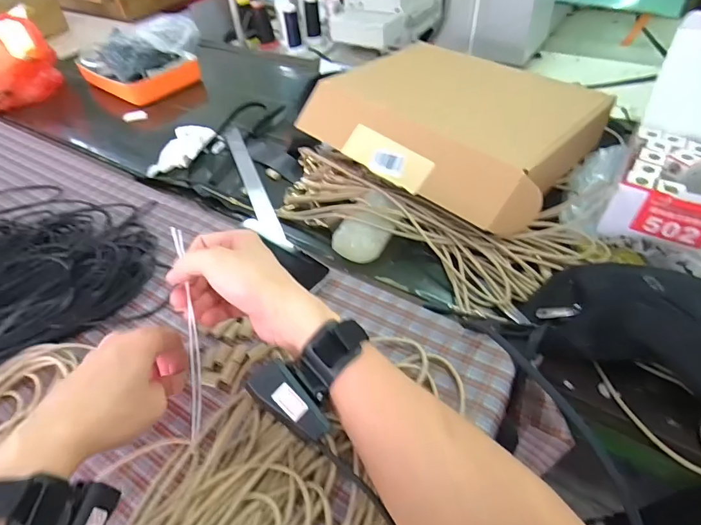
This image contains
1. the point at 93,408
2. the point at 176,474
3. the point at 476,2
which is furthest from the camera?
the point at 476,2

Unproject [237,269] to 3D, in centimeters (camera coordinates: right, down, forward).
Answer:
(-9.0, 0.6, 34.0)

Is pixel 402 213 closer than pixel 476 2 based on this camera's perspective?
Yes

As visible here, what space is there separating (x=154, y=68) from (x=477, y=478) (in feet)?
3.487

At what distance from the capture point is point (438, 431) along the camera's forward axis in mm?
295

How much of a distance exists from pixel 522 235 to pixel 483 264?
2.86 inches

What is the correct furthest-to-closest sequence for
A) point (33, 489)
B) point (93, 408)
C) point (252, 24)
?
point (252, 24) > point (93, 408) > point (33, 489)

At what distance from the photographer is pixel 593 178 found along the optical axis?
56.7cm

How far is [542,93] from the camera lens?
61.0 cm

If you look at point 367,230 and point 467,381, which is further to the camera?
point 367,230

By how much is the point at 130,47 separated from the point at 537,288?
984mm

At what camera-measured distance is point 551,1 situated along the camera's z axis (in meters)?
0.947

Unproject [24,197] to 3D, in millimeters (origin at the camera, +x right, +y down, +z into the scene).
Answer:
(-519, -103, 679)

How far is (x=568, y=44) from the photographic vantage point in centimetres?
108.1

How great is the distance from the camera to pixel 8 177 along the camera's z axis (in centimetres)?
73.2

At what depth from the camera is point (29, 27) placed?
3.166ft

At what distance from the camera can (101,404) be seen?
0.309 m

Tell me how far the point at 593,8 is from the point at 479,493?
135.7 cm

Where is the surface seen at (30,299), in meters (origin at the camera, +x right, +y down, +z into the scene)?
(-0.365, 0.042, 0.488)

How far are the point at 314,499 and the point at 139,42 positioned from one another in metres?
1.027

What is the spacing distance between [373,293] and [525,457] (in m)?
0.264

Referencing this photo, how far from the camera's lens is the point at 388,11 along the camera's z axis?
2.798 feet
